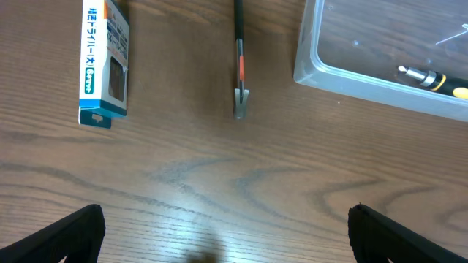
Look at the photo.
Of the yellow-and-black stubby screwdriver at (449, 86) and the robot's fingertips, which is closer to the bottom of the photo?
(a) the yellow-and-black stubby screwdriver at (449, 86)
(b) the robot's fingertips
b
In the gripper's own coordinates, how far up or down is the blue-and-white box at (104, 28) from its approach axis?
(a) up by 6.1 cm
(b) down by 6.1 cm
a
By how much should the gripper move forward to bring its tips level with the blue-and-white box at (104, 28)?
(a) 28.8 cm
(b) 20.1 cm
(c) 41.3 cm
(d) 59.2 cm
b
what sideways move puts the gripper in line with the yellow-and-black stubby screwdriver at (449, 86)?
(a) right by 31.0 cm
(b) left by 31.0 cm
a
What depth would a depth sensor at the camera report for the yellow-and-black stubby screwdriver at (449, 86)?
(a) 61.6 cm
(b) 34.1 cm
b
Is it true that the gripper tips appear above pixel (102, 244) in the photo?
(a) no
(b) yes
b
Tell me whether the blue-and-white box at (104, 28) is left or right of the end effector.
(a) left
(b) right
a
